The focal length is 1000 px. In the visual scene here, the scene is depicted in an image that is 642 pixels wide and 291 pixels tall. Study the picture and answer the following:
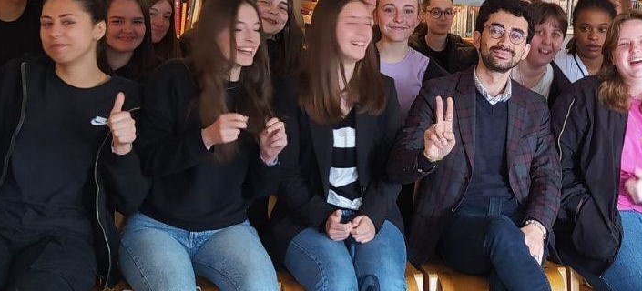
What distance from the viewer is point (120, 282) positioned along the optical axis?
286 cm

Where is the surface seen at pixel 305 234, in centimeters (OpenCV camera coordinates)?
(-4, 26, 298)

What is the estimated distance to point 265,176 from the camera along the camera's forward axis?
3.03 meters

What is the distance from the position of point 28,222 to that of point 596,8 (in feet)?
7.73

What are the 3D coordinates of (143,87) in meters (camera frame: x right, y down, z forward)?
(-0.53, -0.18, 3.07)

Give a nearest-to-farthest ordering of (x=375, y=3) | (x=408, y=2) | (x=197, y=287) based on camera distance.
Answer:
(x=197, y=287) → (x=408, y=2) → (x=375, y=3)

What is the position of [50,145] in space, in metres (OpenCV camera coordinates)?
(-0.74, 0.00, 2.86)

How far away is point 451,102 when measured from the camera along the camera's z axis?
2.94 meters

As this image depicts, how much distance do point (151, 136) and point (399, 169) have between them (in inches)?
28.9

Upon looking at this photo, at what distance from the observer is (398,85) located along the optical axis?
382 cm

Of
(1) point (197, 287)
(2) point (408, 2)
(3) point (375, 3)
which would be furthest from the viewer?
(3) point (375, 3)

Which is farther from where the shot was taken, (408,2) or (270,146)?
(408,2)

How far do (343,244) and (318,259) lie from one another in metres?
0.15

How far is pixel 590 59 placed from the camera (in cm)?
402

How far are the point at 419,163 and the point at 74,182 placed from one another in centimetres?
97

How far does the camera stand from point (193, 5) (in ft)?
18.5

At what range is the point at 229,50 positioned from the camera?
120 inches

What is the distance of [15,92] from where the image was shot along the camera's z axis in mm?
2911

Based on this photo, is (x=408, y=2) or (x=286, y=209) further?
(x=408, y=2)

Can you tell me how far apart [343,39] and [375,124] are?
0.28 meters

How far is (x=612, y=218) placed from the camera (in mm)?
3103

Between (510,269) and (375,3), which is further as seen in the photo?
(375,3)

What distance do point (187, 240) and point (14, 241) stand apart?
460 mm
